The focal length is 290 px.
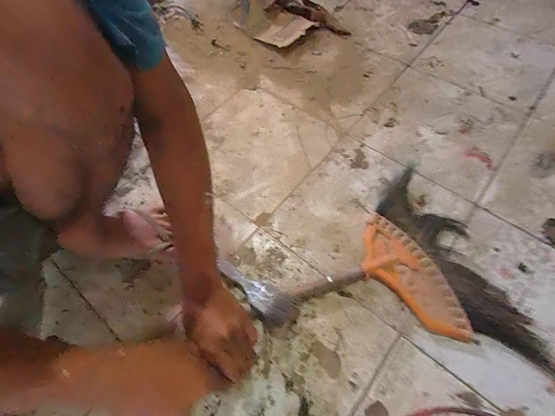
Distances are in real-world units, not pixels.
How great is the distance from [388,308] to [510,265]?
235 millimetres

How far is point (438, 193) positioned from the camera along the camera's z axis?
58.6cm

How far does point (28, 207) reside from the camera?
30.1cm

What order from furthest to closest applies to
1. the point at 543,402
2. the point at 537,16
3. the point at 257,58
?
the point at 537,16, the point at 257,58, the point at 543,402

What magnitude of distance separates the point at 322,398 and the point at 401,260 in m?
0.25

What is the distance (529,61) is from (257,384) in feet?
3.25

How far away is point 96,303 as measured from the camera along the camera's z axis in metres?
0.52

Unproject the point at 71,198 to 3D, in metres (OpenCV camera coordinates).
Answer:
(-0.212, -0.010, 0.300)

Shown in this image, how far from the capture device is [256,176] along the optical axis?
2.062 feet

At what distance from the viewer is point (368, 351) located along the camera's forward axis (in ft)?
1.51

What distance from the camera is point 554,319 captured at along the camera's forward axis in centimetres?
46.4

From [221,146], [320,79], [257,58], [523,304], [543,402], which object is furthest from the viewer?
[257,58]

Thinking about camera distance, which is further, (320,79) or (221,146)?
(320,79)

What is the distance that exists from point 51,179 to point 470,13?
111.9cm

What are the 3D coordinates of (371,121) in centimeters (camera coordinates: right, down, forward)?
(22.4, -20.6, 69.7)

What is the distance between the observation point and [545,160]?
23.75 inches

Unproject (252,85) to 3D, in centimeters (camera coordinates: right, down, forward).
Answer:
(-6.8, -32.9, 78.5)

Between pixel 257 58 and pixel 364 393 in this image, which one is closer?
pixel 364 393

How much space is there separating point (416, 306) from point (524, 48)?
0.79 meters

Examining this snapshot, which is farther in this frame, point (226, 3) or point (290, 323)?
point (226, 3)

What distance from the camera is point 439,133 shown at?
660 millimetres

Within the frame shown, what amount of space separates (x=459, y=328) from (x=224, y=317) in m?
0.37

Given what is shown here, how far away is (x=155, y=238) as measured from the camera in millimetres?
528
